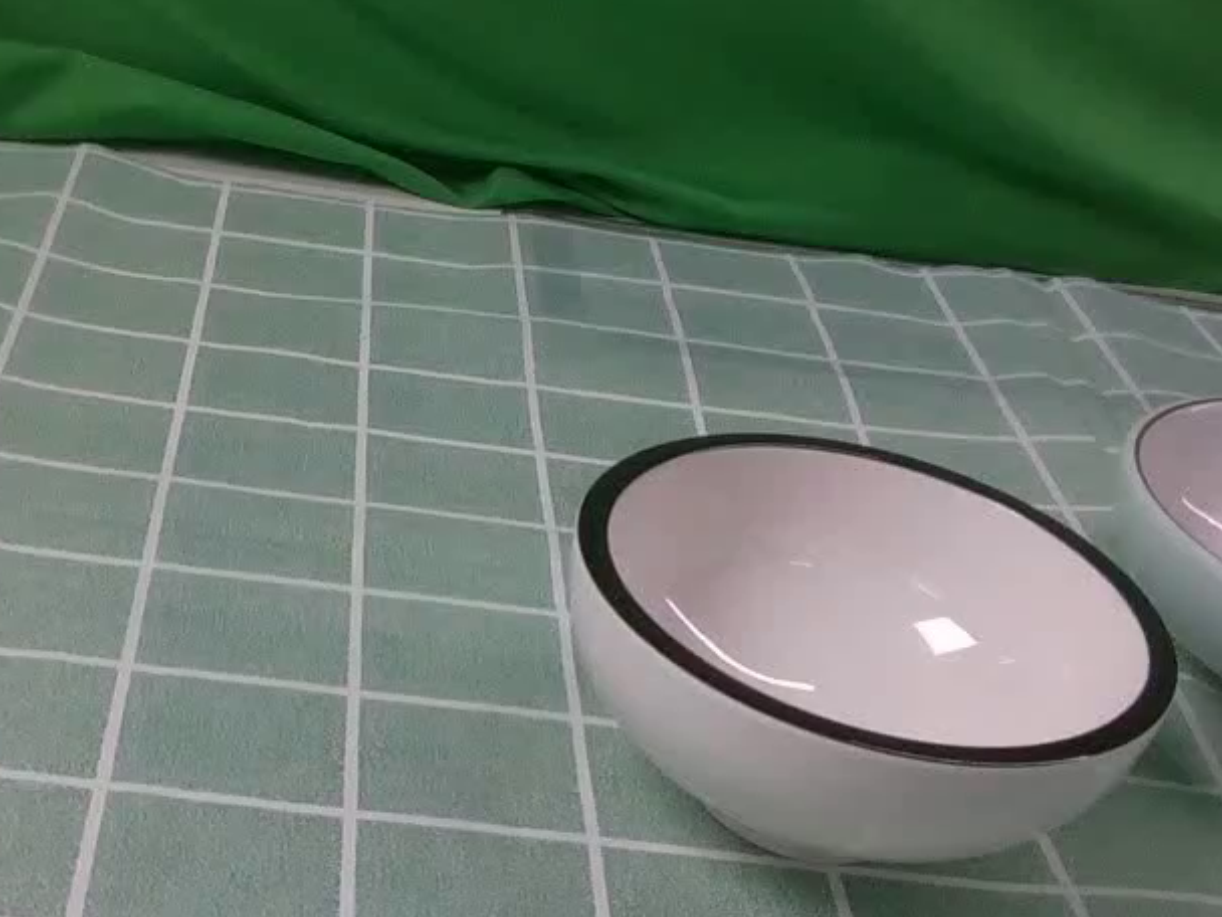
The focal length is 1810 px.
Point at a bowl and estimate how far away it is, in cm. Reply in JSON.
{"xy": [879, 664], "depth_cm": 38.0}
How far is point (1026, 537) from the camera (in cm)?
37.4
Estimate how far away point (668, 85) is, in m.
0.61
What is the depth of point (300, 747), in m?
0.36
